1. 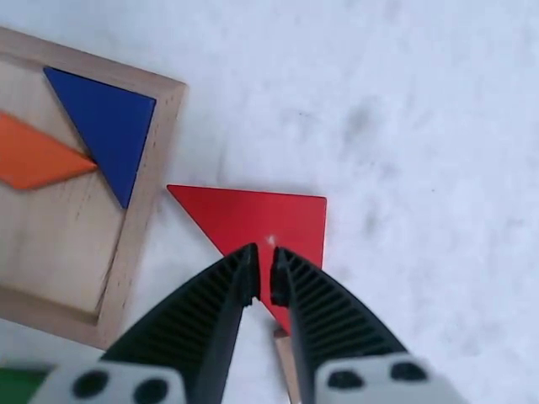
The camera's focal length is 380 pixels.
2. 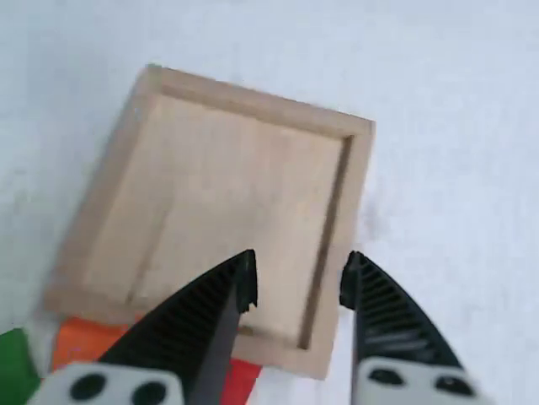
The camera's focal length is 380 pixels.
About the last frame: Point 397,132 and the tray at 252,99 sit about 0.079 metres from each other.
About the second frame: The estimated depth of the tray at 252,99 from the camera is 0.199 metres.
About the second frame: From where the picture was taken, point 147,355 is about 0.084 metres away.
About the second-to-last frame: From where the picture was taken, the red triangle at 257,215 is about 0.162 metres away.
